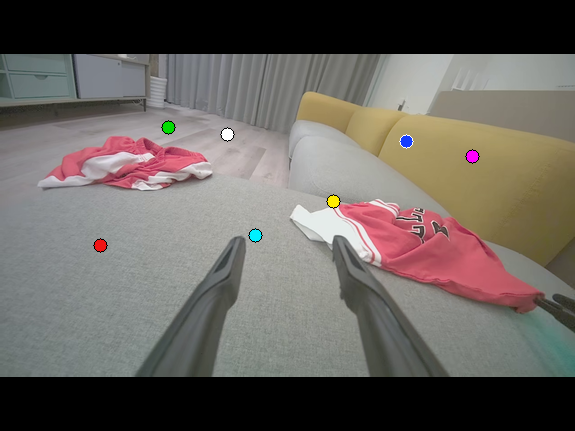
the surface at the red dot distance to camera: 22.2 cm
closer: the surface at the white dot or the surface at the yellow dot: the surface at the yellow dot
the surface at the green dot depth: 212.1 cm
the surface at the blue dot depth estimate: 129.5 cm
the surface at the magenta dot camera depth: 80.0 cm
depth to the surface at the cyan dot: 29.1 cm
